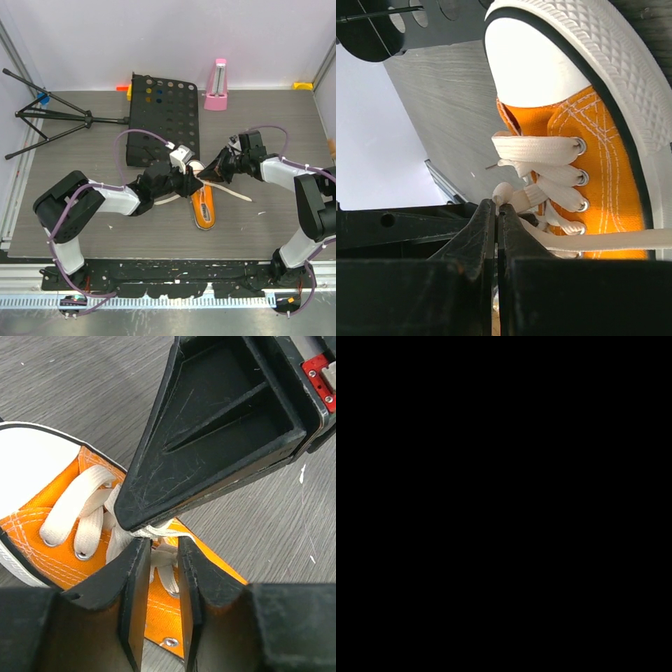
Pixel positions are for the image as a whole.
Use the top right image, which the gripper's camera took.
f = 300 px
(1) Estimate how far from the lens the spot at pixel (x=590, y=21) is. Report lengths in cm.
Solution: Roughly 10.8 cm from the viewpoint.
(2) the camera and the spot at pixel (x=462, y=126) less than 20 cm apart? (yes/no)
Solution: No
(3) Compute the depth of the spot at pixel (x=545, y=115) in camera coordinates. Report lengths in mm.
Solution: 132 mm, roughly.
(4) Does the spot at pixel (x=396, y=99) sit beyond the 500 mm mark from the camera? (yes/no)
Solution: Yes
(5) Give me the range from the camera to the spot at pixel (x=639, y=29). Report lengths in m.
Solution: About 0.122 m.
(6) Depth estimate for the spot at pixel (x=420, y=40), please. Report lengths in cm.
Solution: Close to 25.1 cm.
